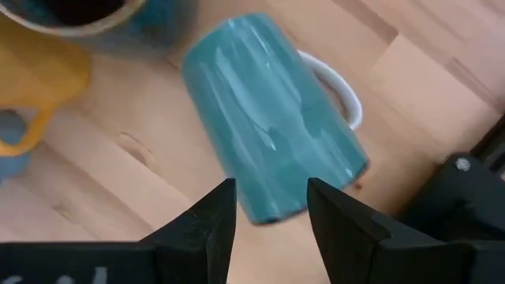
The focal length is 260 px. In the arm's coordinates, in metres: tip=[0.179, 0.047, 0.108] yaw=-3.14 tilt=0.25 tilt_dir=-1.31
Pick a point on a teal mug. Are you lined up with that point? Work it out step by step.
Teal mug: at (271, 118)
Where the gripper would land: (273, 169)
Error right in the image ≈ -0.002 m
Error up in the image ≈ 0.028 m
Image right, in the arm's axes = (cos(yaw), sin(yaw)) = (cos(-3.14), sin(-3.14)) = (-1.000, -0.002)
Image up, in the arm's axes = (-sin(yaw), cos(yaw)) = (0.002, -1.000)
Move = error right × image right + error up × image up = -0.002 × (-1.000, -0.002) + 0.028 × (0.002, -1.000) = (0.002, -0.028) m
Target = tip + move = (0.179, 0.047) + (0.002, -0.028) = (0.181, 0.019) m
Distance to move = √(0.002² + (-0.028)²) = 0.028 m
Lined up (within 0.02 m)? 0.028 ≥ 0.02, so no
